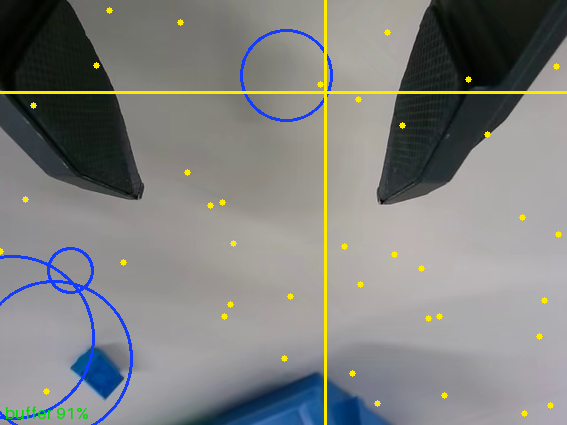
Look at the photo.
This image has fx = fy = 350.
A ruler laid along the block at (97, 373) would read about 3.1 cm.
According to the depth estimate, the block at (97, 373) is 20.9 cm from the camera.
